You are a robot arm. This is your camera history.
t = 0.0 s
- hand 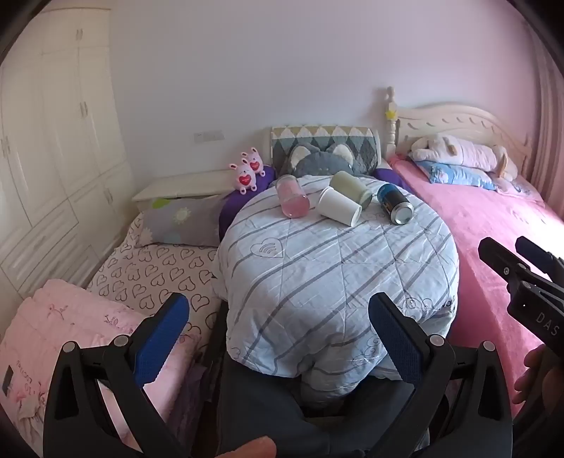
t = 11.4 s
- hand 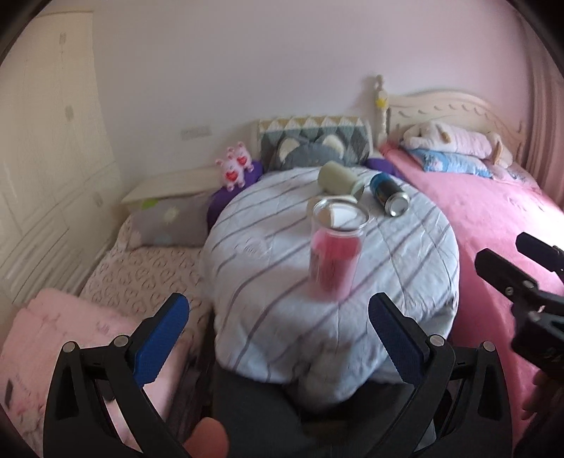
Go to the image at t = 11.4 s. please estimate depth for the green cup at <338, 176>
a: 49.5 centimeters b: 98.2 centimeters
a: 49.5 centimeters
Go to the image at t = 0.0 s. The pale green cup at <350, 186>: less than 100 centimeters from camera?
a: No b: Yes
b: Yes
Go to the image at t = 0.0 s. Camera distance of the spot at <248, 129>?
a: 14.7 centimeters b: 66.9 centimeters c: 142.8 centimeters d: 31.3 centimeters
c: 142.8 centimeters
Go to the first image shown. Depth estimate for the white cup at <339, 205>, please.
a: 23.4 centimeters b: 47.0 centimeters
b: 47.0 centimeters
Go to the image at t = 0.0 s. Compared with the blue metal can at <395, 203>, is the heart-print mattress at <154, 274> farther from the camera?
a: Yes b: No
a: Yes
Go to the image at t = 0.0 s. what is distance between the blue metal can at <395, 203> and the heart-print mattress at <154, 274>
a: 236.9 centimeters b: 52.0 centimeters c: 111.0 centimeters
c: 111.0 centimeters
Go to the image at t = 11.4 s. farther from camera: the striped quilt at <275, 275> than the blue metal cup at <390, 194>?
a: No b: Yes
a: No
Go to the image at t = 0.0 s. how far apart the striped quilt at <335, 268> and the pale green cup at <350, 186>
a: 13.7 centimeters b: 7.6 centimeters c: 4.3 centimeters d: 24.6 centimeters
d: 24.6 centimeters
